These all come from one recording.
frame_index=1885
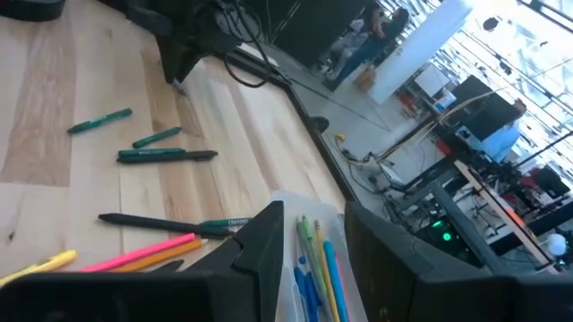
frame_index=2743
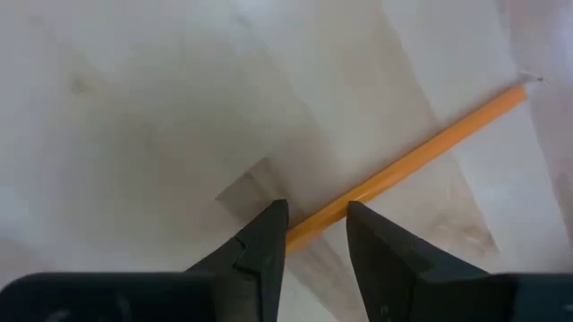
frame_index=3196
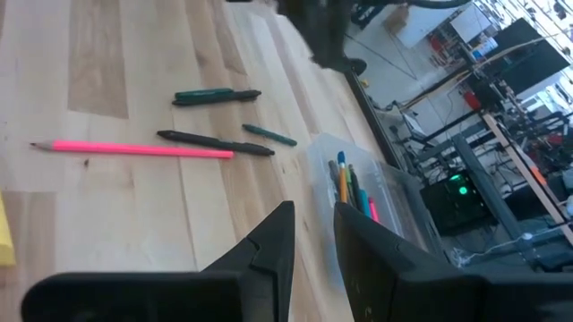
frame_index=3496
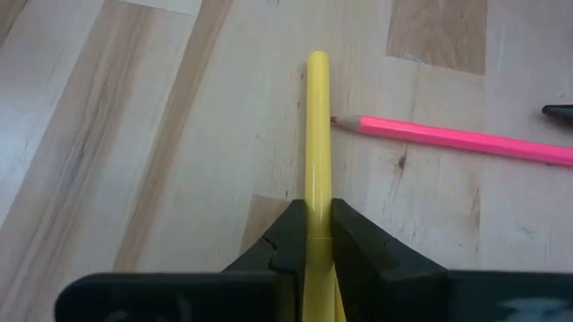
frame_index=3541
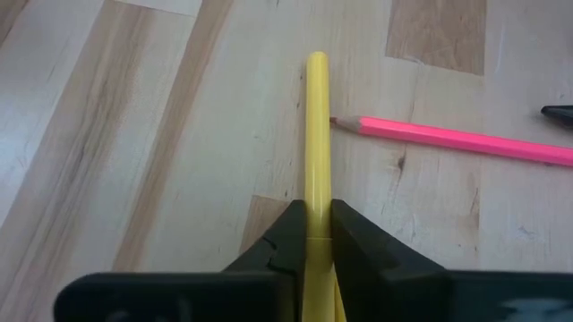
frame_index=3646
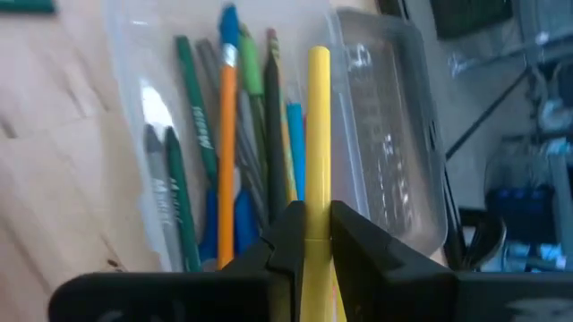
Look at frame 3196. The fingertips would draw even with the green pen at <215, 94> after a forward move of 10.5 in.
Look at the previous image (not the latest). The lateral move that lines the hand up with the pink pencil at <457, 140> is 2.1 in right.
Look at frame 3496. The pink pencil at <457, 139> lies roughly 2.3 in from the fingertips.
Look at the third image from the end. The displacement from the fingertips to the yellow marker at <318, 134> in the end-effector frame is 0.0 in right, 1.2 in up and 0.0 in forward.
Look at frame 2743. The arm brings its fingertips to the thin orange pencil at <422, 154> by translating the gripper 1.7 in right, 0.7 in up and 0.5 in forward.
